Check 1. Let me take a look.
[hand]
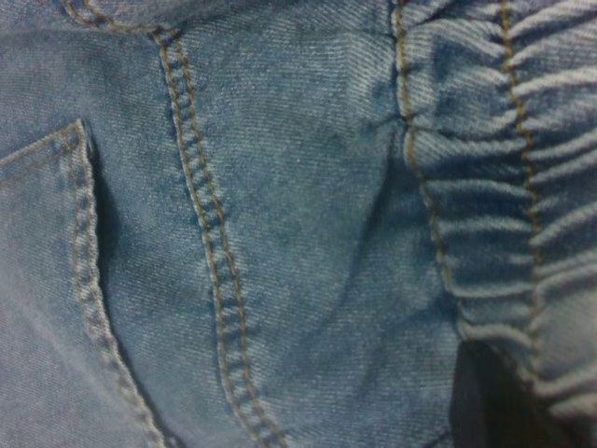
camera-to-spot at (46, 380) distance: 20.0 cm
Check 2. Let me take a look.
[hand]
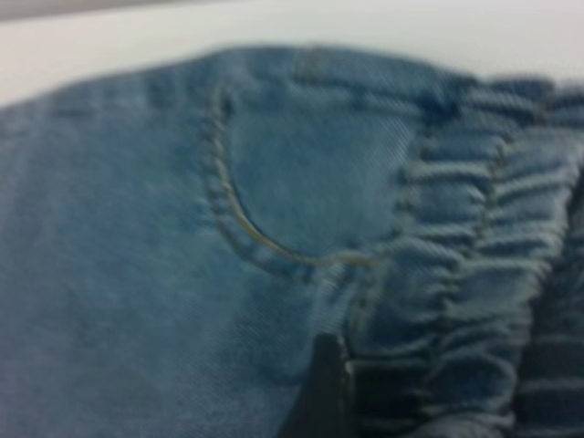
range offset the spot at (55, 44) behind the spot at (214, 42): 6.2 cm
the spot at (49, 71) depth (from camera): 31.2 cm
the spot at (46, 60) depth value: 31.8 cm
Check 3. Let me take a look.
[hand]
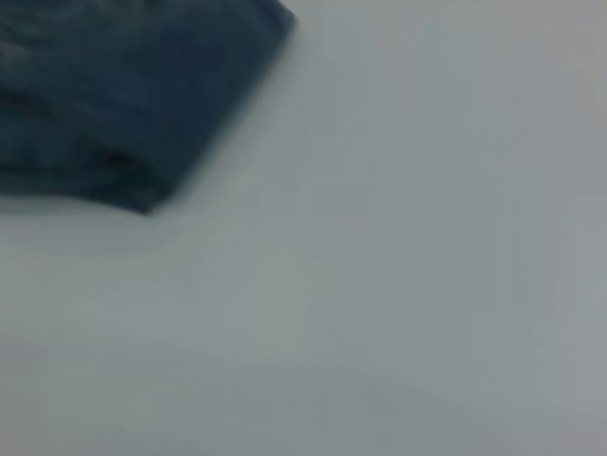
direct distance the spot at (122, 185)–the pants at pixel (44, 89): 7.4 cm
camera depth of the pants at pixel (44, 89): 61.6 cm
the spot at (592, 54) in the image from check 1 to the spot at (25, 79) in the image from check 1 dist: 16.5 cm
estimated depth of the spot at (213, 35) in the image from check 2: 26.1 cm
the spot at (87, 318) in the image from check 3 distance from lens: 55.9 cm
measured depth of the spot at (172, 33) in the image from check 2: 27.6 cm
